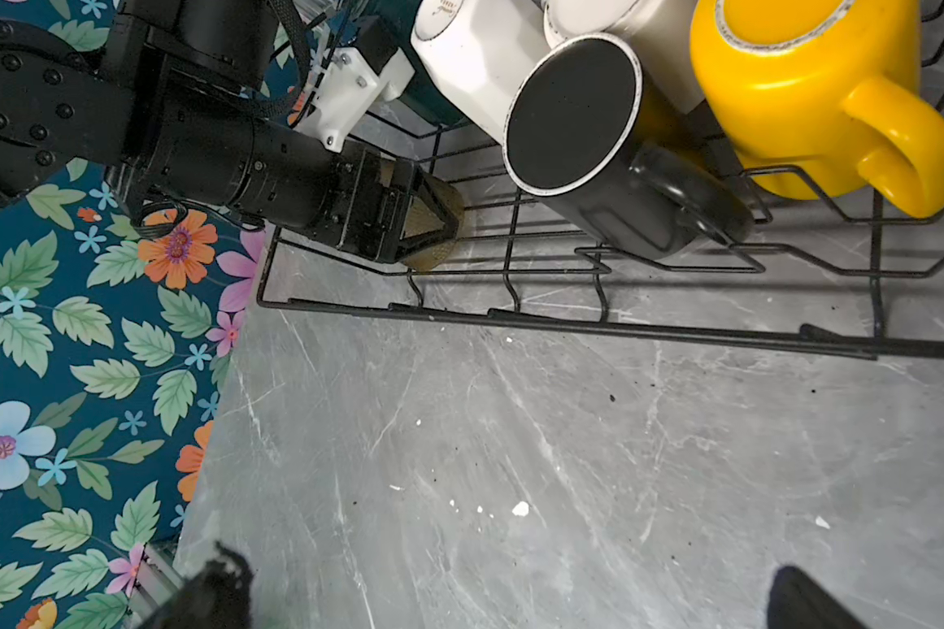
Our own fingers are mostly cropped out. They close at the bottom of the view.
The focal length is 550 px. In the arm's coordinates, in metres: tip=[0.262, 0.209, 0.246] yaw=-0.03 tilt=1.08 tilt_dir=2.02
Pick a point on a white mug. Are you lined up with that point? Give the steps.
White mug: pixel (477, 40)
Going straight down, the gripper lands at: (815, 566)
Offset right in the picture ≈ -0.089 m
Offset up in the picture ≈ 0.260 m
Picture right, in the arm's axes = (cos(yaw), sin(yaw)) = (cos(-0.03), sin(-0.03)) = (1.000, -0.030)
Picture up, in the arm's axes = (-sin(yaw), cos(yaw)) = (0.030, 1.000)
Move = offset right × picture right + offset up × picture up = -0.089 × (1.000, -0.030) + 0.260 × (0.030, 1.000) = (-0.081, 0.263) m
Goal = tip + move = (0.262, 0.209) + (-0.081, 0.263) = (0.181, 0.472) m
Distance to move = √((-0.081)² + 0.263²) = 0.275 m
Lined up (within 0.02 m)? 0.275 ≥ 0.02, so no
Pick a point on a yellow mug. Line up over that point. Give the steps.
Yellow mug: pixel (808, 9)
Going straight down, the gripper lands at: (815, 566)
Offset right in the picture ≈ 0.066 m
Offset up in the picture ≈ 0.174 m
Picture right, in the arm's axes = (cos(yaw), sin(yaw)) = (cos(-0.03), sin(-0.03)) = (1.000, -0.030)
Picture up, in the arm's axes = (-sin(yaw), cos(yaw)) = (0.030, 1.000)
Move = offset right × picture right + offset up × picture up = 0.066 × (1.000, -0.030) + 0.174 × (0.030, 1.000) = (0.071, 0.172) m
Goal = tip + move = (0.262, 0.209) + (0.071, 0.172) = (0.333, 0.381) m
Distance to move = √(0.071² + 0.172²) = 0.186 m
Lined up before the move (within 0.02 m)? 0.186 ≥ 0.02, so no
